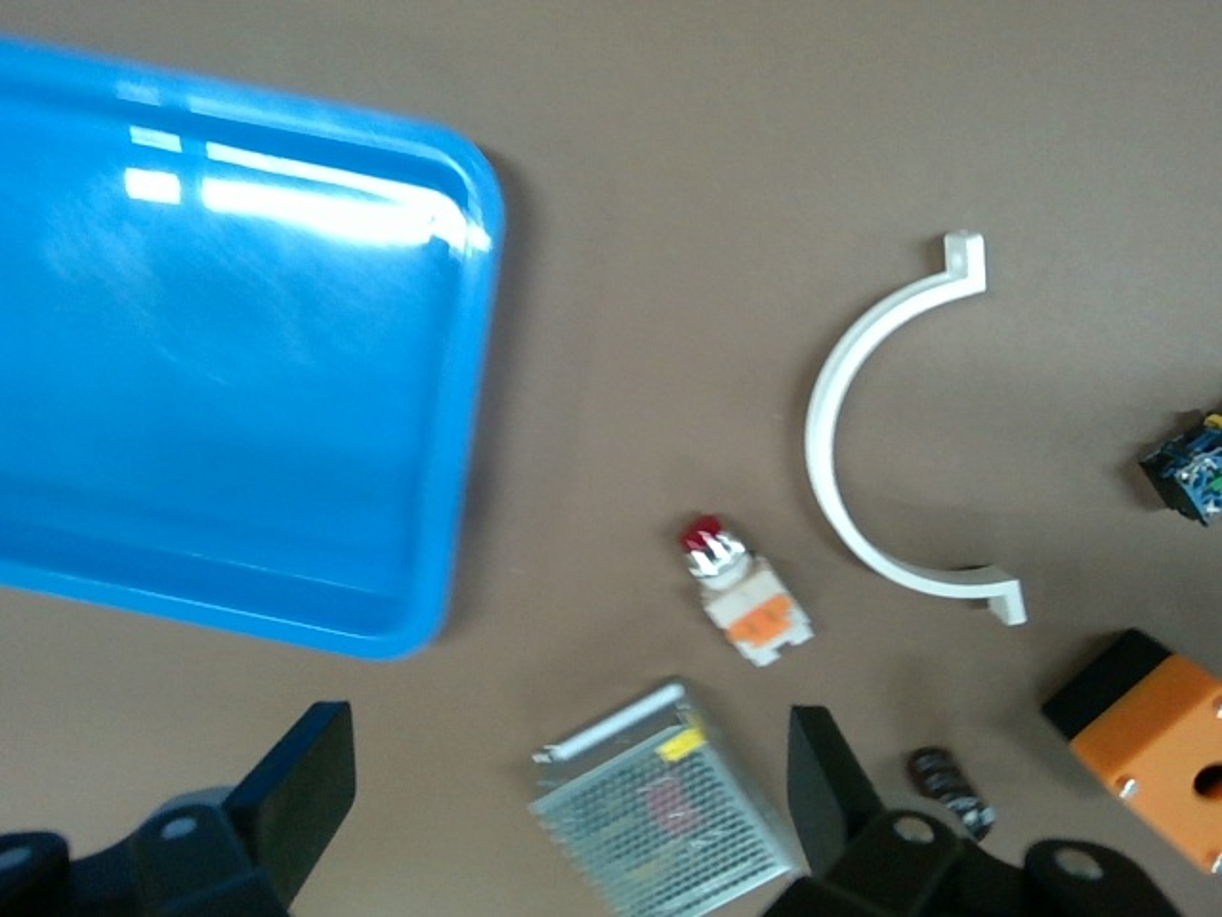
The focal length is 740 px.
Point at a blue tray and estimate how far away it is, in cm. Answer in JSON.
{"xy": [249, 276], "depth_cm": 37.1}
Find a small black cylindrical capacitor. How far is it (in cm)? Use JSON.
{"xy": [936, 772], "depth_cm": 39.9}
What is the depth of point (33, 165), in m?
0.362
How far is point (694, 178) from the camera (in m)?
0.354
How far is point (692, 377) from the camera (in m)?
0.376
